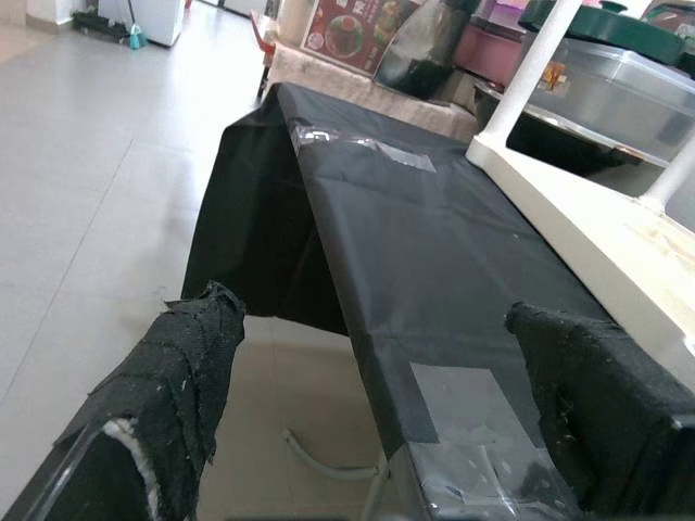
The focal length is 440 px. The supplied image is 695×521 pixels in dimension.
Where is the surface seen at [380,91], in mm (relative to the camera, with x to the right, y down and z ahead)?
(70, -414, 1048)

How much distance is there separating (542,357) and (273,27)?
1.152 meters

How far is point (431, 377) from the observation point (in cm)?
23.1

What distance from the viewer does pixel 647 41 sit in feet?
2.574

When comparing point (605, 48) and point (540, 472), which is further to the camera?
point (605, 48)

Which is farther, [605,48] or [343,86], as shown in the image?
[343,86]

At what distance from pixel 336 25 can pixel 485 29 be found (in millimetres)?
412

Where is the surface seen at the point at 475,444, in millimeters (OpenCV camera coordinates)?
(57, 84, 203)

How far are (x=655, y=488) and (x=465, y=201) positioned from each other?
0.457m

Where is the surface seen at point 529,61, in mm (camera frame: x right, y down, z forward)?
(260, -297, 637)

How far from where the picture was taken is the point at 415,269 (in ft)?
1.061

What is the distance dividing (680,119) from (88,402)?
1079mm

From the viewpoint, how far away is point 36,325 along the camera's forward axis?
0.938 meters

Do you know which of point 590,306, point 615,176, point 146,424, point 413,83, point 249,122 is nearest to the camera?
point 146,424

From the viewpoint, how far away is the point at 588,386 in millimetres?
74

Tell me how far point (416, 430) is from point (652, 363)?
143mm

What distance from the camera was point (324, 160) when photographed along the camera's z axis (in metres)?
0.443

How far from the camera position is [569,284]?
0.414 metres

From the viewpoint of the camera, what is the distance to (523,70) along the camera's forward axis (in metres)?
0.644

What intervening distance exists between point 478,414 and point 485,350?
5.6 cm

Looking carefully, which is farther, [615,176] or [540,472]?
[615,176]

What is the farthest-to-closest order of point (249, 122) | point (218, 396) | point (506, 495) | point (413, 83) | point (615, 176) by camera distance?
point (413, 83) > point (615, 176) > point (249, 122) > point (506, 495) > point (218, 396)

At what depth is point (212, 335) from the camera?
82 millimetres
